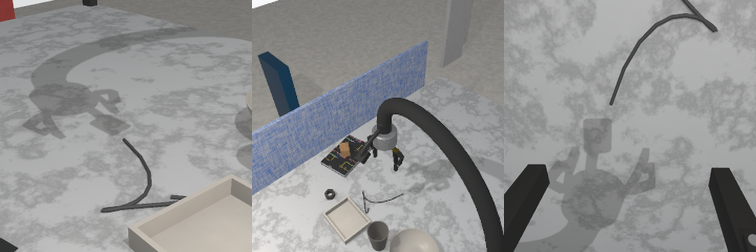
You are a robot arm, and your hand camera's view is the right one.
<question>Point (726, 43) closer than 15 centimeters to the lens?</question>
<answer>No</answer>
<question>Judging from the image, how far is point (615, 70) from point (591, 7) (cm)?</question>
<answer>Approximately 8.1 centimeters</answer>
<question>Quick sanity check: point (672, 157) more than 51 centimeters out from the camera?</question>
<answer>No</answer>
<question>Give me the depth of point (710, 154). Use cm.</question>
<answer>Approximately 38.5 centimeters</answer>
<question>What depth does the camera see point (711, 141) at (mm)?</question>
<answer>Approximately 372 millimeters</answer>
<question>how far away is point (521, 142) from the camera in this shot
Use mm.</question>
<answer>Approximately 397 millimeters</answer>
